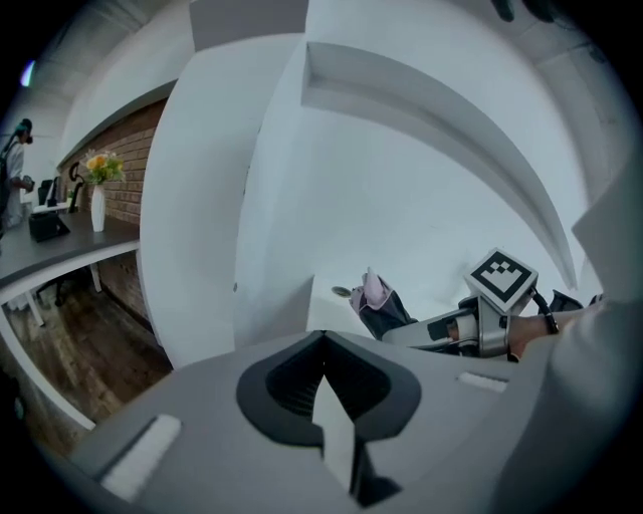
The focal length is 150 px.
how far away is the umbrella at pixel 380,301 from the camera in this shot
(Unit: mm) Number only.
201
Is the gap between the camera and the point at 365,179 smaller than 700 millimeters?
Yes
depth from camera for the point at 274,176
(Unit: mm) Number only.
399
